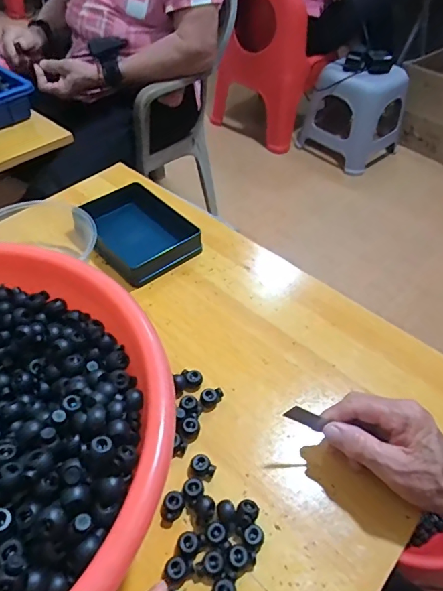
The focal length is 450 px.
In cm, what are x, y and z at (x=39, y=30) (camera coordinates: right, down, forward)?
(-40.0, -58.3, 98.0)

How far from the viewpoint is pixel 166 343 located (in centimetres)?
48.3

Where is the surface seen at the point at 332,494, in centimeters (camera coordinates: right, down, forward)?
(9.5, 17.0, 38.1)

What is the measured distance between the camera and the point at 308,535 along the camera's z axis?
1.181 feet

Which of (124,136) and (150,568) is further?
(124,136)

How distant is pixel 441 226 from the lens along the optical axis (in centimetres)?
149.4

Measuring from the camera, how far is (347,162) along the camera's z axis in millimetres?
1650

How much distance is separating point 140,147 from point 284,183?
2.188 ft

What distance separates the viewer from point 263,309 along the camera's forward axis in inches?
20.47

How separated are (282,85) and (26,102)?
1.09 metres

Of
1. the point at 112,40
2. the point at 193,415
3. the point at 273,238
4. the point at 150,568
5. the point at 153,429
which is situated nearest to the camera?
the point at 153,429

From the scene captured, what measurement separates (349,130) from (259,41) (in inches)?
17.14

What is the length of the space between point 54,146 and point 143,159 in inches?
11.04

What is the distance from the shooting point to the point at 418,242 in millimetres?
1439

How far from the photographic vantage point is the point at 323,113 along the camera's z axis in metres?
1.61

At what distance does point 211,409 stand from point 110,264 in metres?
0.24

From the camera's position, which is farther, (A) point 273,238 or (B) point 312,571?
(A) point 273,238

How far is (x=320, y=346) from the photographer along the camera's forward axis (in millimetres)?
486

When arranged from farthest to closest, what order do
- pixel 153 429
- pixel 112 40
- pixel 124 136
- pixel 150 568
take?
pixel 124 136, pixel 112 40, pixel 150 568, pixel 153 429

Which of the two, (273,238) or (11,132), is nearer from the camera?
(11,132)

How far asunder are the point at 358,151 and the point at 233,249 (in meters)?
1.21

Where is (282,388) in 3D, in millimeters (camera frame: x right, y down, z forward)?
(61, 94, 449)

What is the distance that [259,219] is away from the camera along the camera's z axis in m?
1.45
